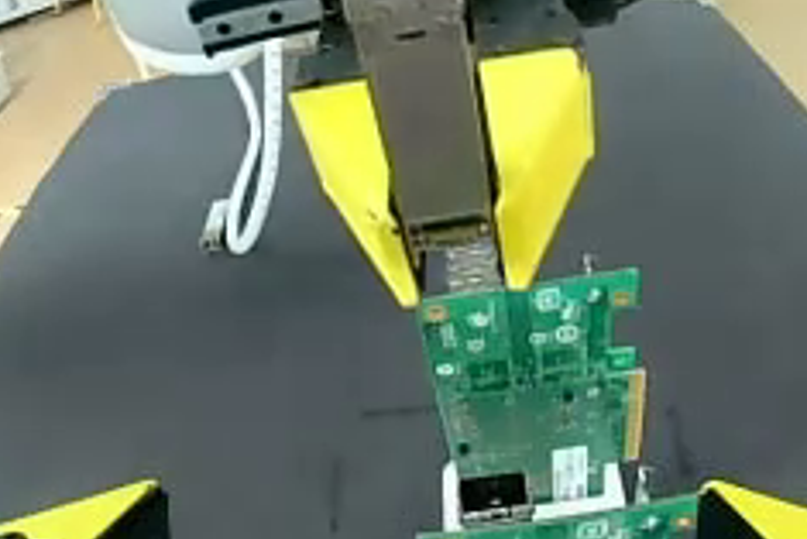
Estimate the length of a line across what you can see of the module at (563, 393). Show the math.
Physical size: about 6.8 cm
Endpoints: (440, 412), (644, 382)
Size in pixels = sqrt((644 - 440)^2 + (412 - 382)^2) = 206 px
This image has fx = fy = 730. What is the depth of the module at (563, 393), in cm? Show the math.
Depth = focal length * physical size / size in pixels = 730 * 6.8 / 206 = 24.1 cm
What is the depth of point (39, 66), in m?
3.15
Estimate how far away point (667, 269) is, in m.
0.41
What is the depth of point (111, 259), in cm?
50.1
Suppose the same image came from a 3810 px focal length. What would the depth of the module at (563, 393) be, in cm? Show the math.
Depth = focal length * physical size / size in pixels = 3810 * 6.8 / 206 = 125.8 cm
